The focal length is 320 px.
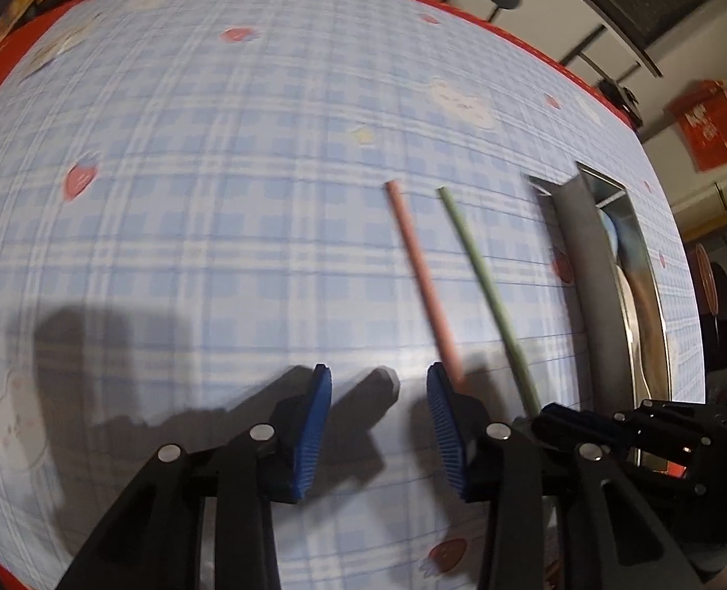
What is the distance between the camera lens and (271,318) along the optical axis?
133mm

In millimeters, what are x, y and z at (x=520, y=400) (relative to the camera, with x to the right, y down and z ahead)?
(91, 62, 160)

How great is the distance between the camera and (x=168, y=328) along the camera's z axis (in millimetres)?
117

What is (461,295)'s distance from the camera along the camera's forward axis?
0.165 m

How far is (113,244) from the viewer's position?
11.6 centimetres

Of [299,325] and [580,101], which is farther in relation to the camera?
[580,101]

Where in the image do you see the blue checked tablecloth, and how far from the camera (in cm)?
(201, 214), 13.4 cm

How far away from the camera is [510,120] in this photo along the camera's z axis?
9.18 inches

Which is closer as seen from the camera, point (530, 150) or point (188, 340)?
point (188, 340)

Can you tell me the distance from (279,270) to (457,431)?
0.101 m

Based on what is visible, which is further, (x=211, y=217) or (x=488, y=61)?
(x=488, y=61)

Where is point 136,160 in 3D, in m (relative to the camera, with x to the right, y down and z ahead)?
(-0.125, -0.073, 0.128)

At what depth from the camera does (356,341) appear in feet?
0.464

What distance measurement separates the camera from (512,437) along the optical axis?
0.070 metres

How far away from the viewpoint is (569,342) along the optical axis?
0.185 metres

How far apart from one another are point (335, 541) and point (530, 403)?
13.2 centimetres

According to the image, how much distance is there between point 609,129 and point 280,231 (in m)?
0.553

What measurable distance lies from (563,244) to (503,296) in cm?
9.0
